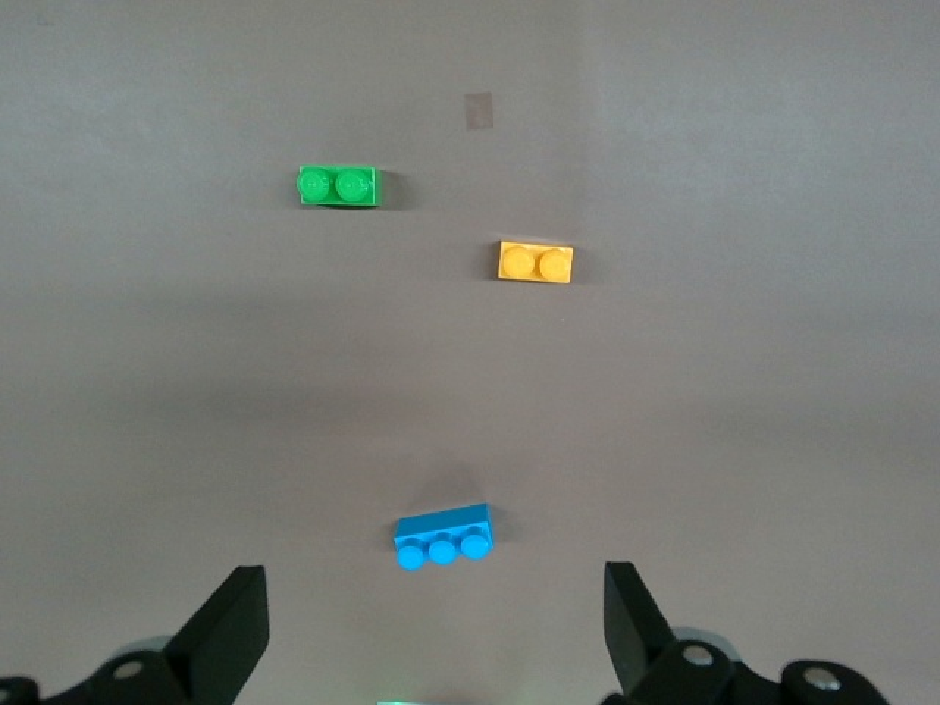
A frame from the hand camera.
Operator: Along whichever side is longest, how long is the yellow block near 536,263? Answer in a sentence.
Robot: The estimate for the length of the yellow block near 536,263 is 63 mm.
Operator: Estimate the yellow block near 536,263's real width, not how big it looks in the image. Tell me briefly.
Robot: For the yellow block near 536,263, the width is 32 mm.
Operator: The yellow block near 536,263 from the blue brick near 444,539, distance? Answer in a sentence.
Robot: A straight line from the yellow block near 536,263 to the blue brick near 444,539 would be 276 mm long.
